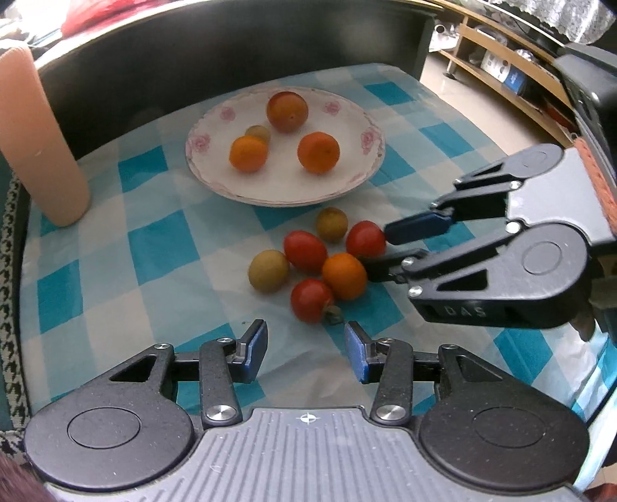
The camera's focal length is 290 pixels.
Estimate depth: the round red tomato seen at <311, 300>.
17.7 cm.
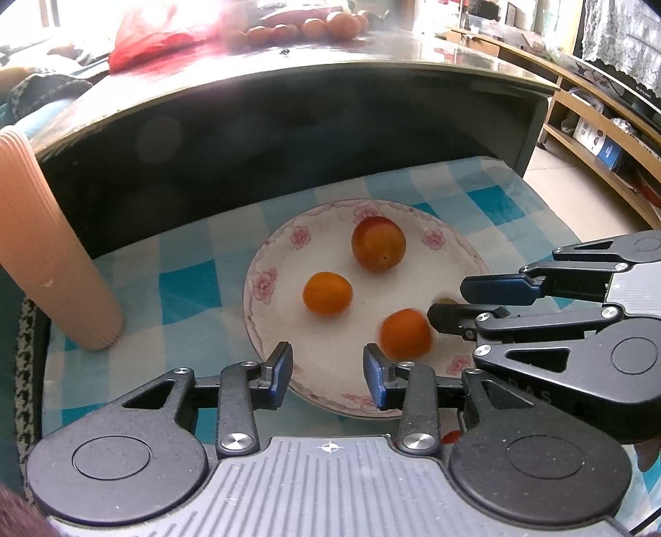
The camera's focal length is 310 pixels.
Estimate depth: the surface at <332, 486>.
4.5 cm.
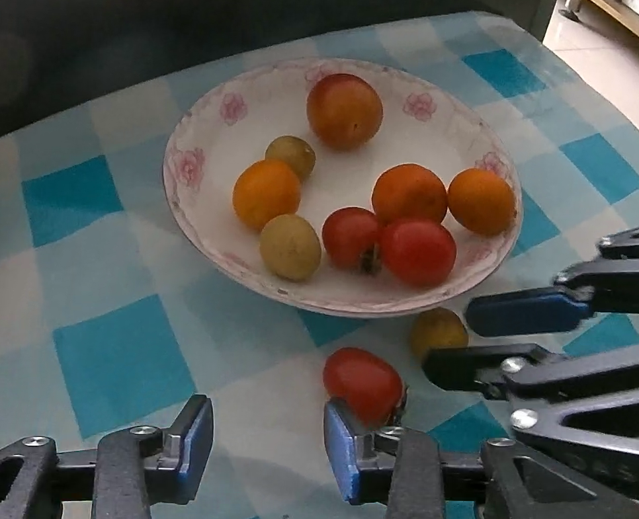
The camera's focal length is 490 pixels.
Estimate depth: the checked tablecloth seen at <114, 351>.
20.4 cm.
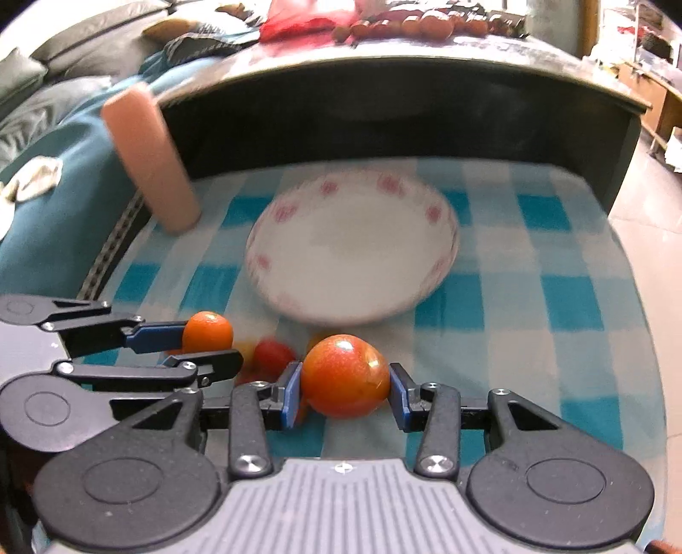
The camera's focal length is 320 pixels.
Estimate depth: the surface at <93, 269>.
29.4 cm.
